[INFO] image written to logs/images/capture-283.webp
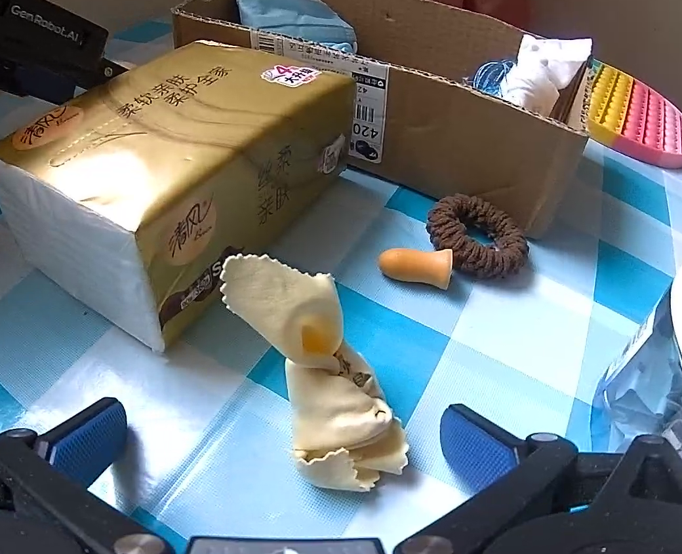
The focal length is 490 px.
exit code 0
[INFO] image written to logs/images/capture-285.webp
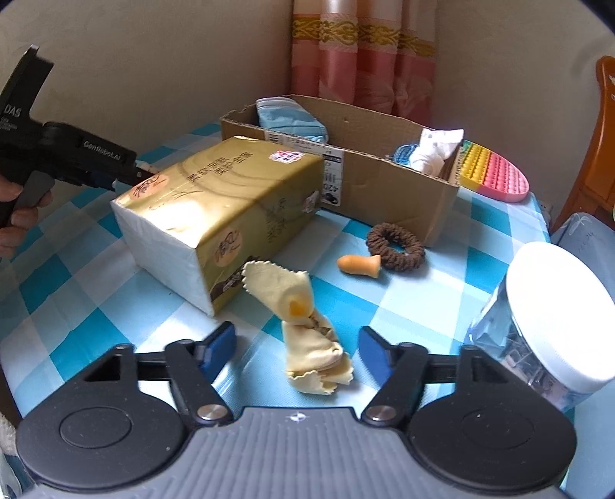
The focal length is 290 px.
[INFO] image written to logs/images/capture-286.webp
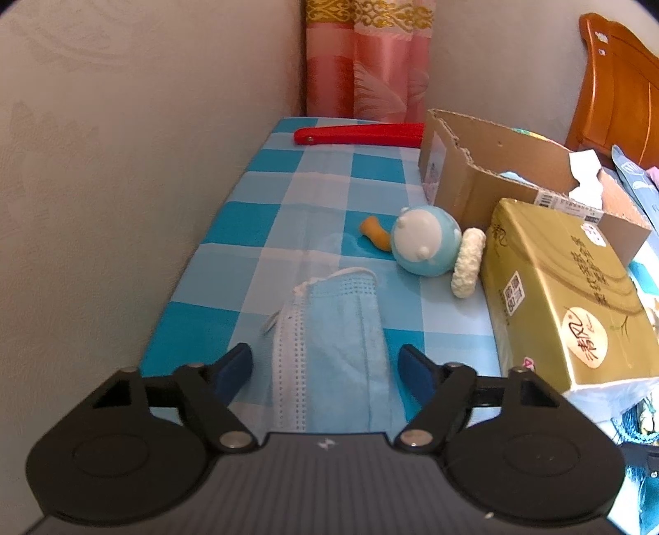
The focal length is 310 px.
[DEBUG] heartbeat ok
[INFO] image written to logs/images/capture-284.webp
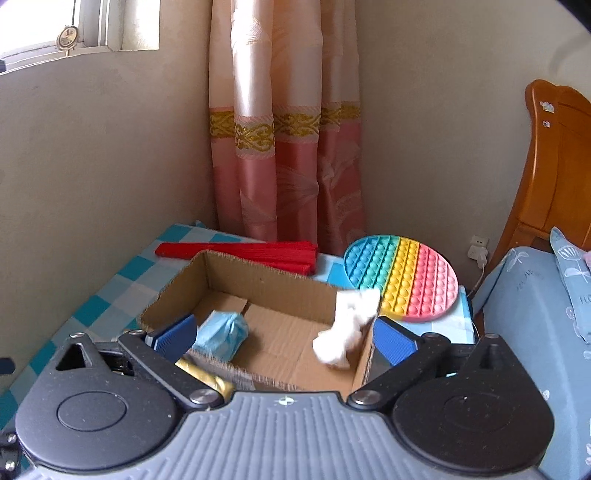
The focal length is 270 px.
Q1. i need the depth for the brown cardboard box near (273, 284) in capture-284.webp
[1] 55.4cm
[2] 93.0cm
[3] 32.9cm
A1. [3]

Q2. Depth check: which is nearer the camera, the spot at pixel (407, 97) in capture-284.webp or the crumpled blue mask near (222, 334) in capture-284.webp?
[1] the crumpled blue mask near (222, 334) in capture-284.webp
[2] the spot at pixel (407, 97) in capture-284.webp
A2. [1]

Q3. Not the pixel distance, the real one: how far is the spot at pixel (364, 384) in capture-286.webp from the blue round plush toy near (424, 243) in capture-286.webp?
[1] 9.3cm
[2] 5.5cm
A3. [1]

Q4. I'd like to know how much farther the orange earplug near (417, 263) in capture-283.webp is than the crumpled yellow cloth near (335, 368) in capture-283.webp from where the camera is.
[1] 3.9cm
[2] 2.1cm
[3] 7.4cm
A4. [3]

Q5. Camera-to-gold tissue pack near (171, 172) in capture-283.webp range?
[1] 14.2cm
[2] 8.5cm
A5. [1]

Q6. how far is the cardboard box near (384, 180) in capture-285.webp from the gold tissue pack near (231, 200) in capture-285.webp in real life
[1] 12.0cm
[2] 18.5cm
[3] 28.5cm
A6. [1]

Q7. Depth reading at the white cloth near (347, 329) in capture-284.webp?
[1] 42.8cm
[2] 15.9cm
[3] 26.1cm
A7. [3]

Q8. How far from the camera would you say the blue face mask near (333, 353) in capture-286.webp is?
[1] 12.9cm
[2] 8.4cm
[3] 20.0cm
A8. [1]

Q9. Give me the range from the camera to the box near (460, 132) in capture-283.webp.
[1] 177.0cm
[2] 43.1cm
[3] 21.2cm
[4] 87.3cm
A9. [3]

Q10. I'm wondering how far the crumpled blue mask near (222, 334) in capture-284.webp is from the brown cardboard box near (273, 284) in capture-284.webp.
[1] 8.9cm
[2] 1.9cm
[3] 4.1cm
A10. [1]

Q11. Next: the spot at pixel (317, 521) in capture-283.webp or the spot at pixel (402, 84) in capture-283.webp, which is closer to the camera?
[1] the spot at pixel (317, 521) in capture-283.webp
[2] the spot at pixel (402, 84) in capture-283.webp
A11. [1]

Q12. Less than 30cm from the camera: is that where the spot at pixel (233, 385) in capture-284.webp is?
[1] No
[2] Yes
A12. [2]

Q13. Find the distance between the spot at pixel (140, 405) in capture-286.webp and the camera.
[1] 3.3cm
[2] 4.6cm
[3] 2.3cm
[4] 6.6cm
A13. [4]

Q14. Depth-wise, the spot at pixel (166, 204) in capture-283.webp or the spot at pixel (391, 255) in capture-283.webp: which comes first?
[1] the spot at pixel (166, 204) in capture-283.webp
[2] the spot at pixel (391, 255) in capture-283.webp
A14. [1]

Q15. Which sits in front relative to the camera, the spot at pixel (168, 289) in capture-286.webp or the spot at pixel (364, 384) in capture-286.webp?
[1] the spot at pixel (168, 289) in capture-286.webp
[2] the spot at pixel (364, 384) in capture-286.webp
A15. [2]

